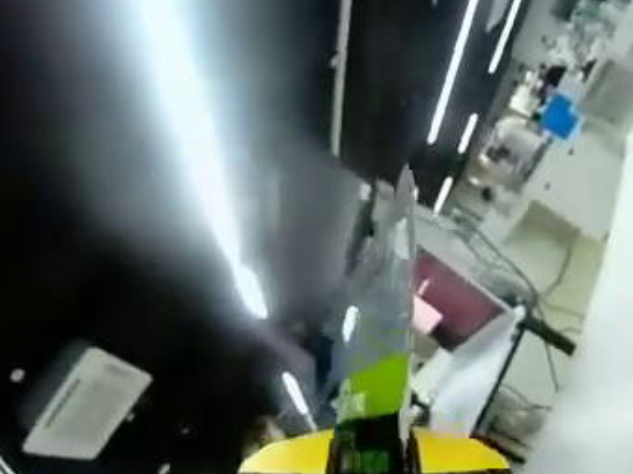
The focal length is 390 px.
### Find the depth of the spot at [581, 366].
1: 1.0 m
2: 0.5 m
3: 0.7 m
2

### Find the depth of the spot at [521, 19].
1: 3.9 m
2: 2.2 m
1

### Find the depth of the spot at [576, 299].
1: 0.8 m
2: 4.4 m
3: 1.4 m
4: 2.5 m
4

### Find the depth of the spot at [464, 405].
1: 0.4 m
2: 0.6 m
2

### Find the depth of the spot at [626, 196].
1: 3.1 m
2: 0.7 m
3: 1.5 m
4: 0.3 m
2

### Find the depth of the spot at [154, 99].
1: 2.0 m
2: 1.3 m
1

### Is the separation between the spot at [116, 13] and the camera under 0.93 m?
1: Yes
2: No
2

